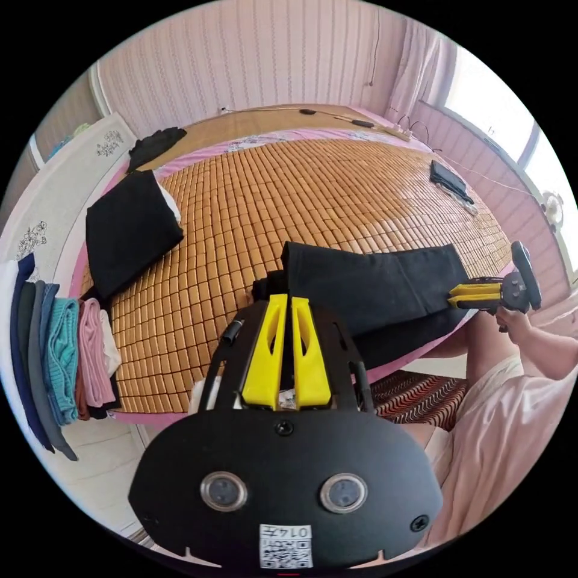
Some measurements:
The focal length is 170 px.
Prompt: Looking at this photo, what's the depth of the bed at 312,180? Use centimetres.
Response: 44.5

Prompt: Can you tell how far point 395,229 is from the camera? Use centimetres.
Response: 38.0

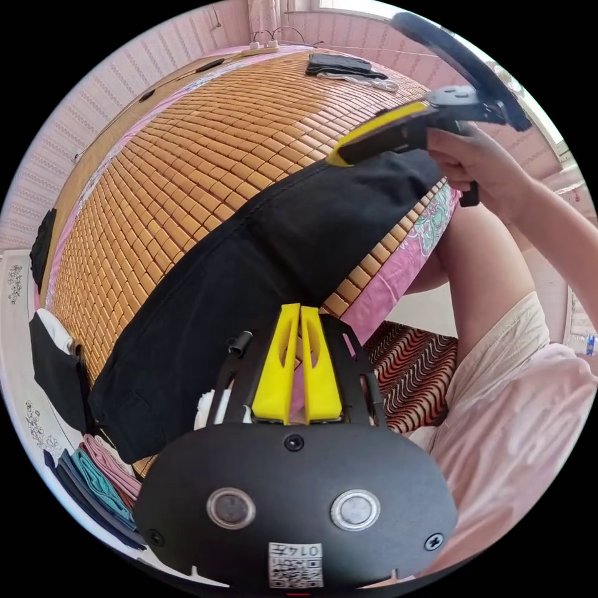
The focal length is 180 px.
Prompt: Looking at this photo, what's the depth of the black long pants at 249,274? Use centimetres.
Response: 21.6

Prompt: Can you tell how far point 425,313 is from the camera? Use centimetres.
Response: 79.9

